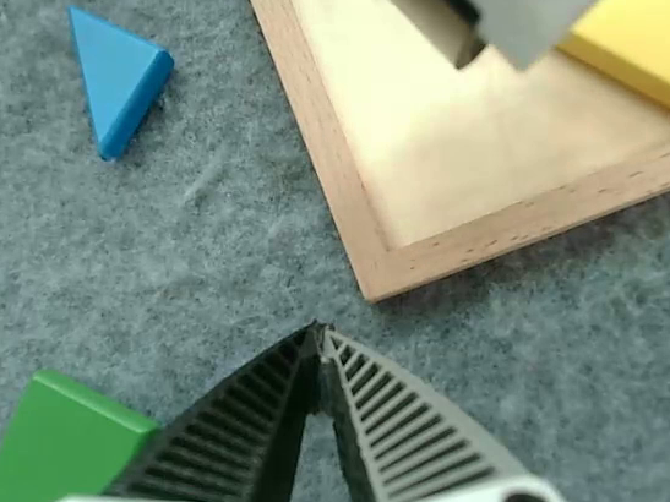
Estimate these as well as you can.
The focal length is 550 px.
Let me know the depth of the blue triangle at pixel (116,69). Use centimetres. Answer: 15.3 centimetres
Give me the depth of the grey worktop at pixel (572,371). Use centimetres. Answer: 12.7 centimetres
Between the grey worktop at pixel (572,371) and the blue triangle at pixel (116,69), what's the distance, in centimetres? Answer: 14.0 centimetres
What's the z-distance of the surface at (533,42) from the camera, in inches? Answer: 3.4 inches
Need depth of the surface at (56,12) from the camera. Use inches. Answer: 6.7 inches
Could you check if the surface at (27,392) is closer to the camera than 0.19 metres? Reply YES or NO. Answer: YES
